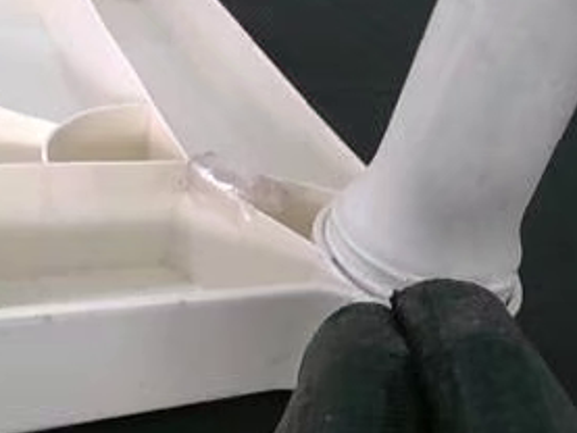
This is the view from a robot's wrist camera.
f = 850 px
Estimate depth: the point at (457, 365).
Its depth is about 0.073 metres.
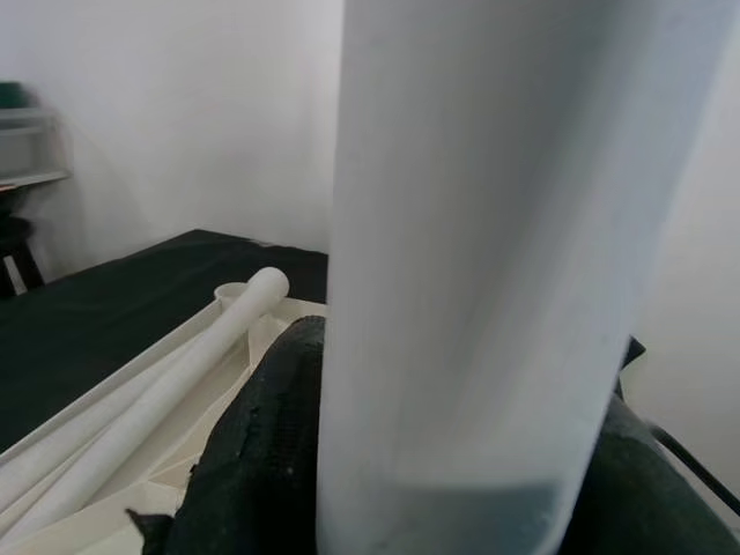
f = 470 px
Estimate depth: the point at (685, 364).
Its depth is about 0.807 metres.
